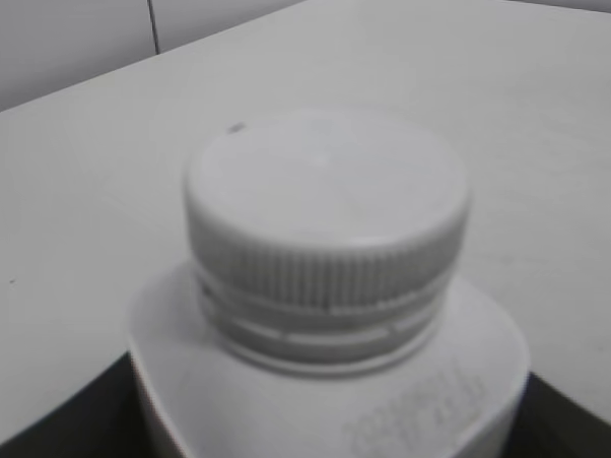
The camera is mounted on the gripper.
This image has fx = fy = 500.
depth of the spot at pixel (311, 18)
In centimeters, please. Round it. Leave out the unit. 53
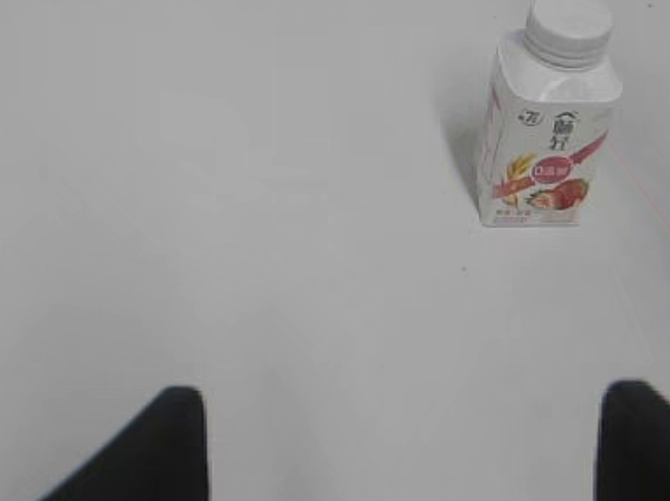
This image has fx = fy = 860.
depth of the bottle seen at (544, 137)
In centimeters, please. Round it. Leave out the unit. 39
